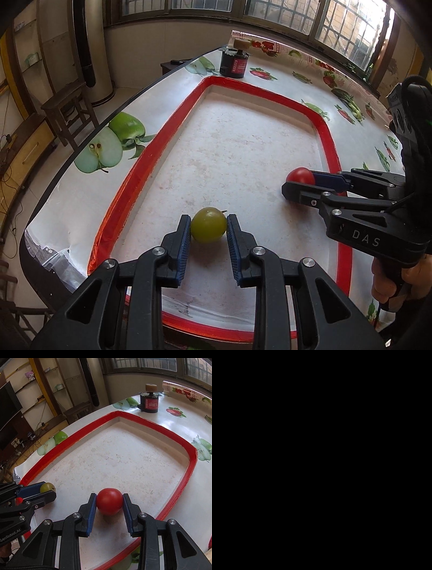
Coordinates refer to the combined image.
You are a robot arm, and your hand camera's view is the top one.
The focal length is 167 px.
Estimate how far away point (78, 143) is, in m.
1.12
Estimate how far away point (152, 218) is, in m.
0.13
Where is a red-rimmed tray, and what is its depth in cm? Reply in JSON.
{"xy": [173, 129], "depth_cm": 16.8}
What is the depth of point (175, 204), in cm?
14.1
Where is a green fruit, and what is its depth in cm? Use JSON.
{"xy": [209, 225], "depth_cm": 11.1}
